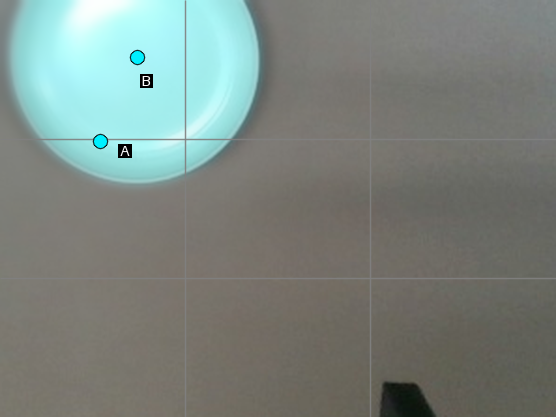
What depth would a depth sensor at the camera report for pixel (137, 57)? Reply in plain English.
About 58.4 cm from the camera.
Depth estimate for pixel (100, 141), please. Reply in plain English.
Its depth is about 59.6 cm.
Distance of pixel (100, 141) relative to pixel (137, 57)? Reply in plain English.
Roughly 7.7 cm in a straight line.
